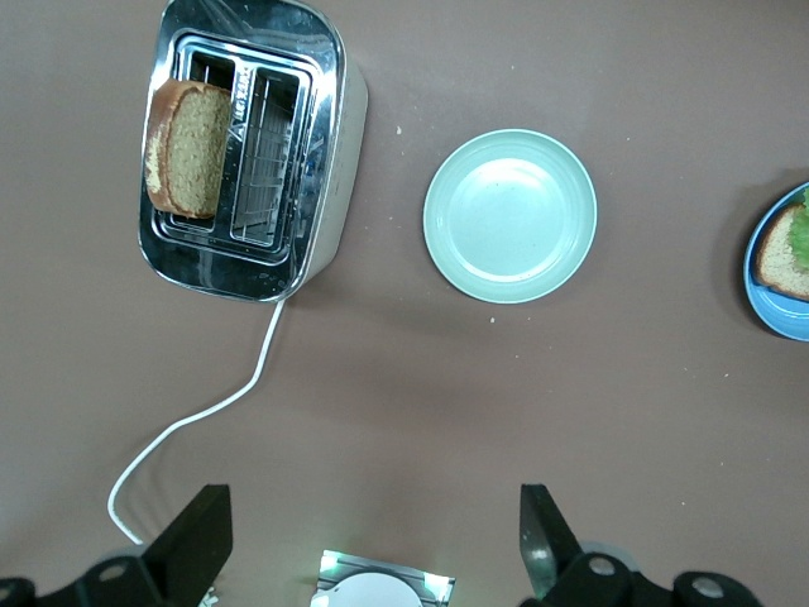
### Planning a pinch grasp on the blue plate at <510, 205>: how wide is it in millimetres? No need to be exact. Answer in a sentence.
To fit around the blue plate at <510, 205>, the fingers should spread 197 millimetres.

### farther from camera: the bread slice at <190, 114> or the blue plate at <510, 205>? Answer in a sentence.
Seen from the camera, of the bread slice at <190, 114> and the blue plate at <510, 205> the further one is the blue plate.

